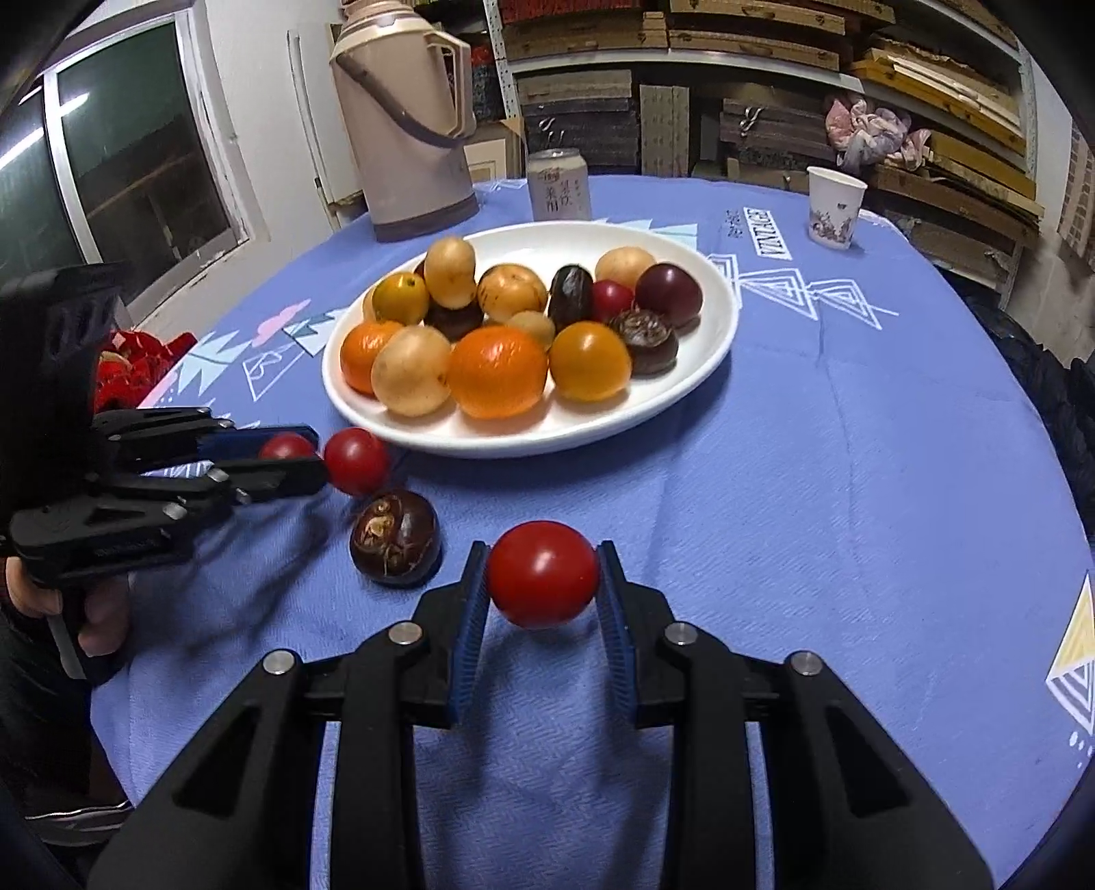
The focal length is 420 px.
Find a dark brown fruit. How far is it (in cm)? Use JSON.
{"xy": [397, 532], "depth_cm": 15.2}
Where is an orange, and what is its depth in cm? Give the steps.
Location: (496, 369)
Opposite edges: (448, 372), (547, 372)
Span in pixels = 547 − 448 = 99 px
True span ≈ 4.5 cm
Depth = focal length × true span / span in pixels = 420 × 4.5 / 99 = 19.1 cm
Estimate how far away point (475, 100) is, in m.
1.11
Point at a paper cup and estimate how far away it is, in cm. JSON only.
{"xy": [834, 193], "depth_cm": 29.5}
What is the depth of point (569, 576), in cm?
10.2
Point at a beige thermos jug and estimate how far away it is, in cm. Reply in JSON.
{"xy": [404, 122], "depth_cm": 36.1}
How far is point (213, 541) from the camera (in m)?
0.19
